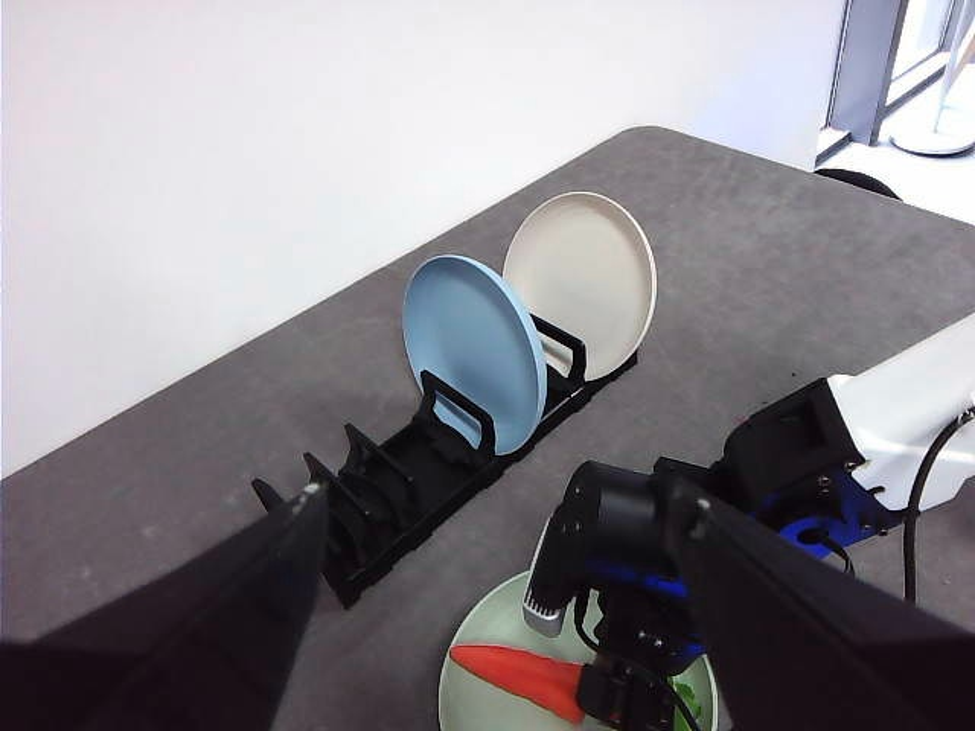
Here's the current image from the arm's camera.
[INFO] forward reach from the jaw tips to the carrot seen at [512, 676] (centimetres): 29
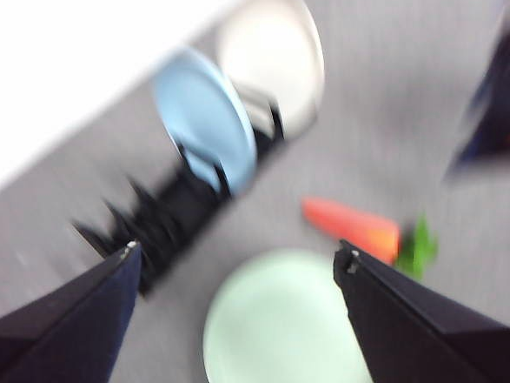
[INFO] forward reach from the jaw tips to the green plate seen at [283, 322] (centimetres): 27
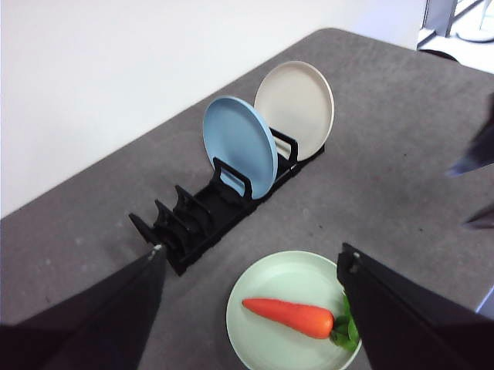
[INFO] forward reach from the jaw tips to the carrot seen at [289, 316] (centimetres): 29
